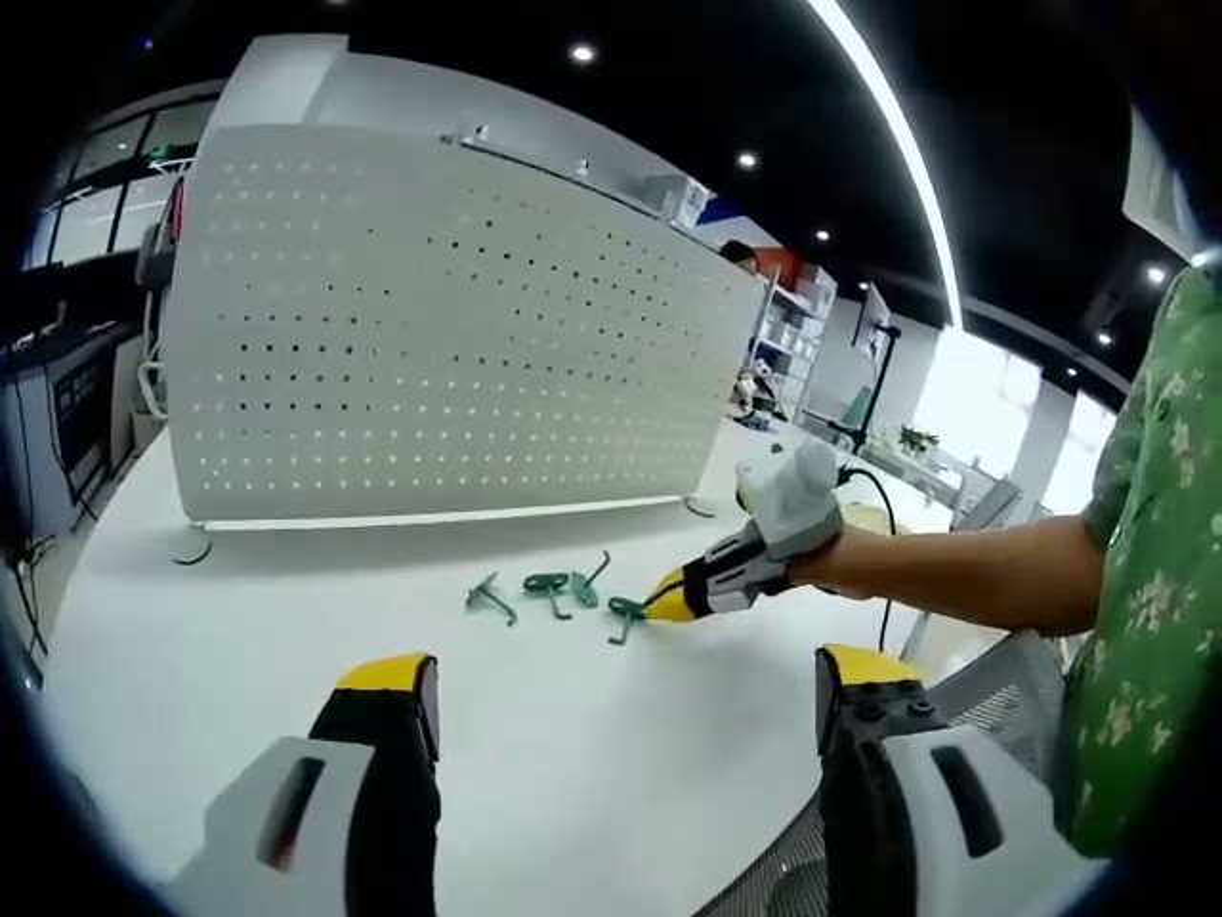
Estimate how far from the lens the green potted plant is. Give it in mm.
Around 3158 mm.
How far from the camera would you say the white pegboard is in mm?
Maybe 274 mm.
